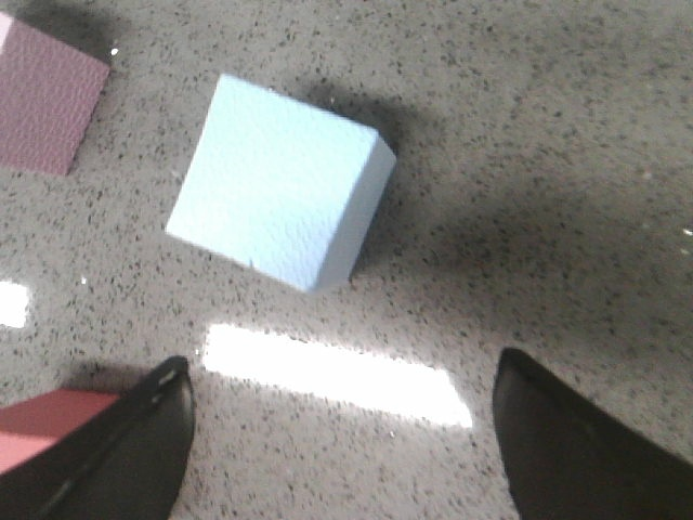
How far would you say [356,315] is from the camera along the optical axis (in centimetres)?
23.8

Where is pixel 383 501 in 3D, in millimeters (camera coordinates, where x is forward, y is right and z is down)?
(236, 18, 112)

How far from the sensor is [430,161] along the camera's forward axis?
0.757ft

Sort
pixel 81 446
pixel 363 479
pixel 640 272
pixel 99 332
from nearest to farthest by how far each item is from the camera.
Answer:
pixel 81 446 < pixel 640 272 < pixel 363 479 < pixel 99 332

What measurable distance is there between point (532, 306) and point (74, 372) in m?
0.218

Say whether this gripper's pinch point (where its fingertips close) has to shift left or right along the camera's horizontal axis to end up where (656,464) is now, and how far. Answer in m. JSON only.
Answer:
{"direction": "right", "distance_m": 0.039}

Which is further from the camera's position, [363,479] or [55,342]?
[55,342]

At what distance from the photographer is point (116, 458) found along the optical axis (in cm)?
7.7

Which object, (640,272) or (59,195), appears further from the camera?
(59,195)

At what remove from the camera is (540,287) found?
22.3cm

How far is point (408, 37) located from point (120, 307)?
0.183 metres

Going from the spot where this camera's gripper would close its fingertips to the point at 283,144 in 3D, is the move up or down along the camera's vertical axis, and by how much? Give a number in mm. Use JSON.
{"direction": "up", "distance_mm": 66}

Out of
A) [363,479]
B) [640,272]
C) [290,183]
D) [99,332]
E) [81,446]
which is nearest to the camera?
[81,446]

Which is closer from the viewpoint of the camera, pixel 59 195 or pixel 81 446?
pixel 81 446

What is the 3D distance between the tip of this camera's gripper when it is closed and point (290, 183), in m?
0.082

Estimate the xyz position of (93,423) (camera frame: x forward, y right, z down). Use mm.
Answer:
(85, -39, 28)

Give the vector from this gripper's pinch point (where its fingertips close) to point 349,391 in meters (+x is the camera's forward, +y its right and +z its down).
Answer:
(0.122, 0.000, 0.033)

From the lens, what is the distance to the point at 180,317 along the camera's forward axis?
254 mm

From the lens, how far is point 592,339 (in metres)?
0.219

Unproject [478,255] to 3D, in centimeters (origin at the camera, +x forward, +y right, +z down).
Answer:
(22.7, 5.8, 0.3)

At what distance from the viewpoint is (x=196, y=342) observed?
0.253m

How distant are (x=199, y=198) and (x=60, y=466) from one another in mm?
120

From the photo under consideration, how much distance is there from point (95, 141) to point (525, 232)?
0.205m

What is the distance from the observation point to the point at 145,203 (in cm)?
25.7

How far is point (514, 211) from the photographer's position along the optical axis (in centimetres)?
22.4

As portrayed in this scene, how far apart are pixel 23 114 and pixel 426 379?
204 mm

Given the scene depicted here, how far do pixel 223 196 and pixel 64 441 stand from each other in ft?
0.365
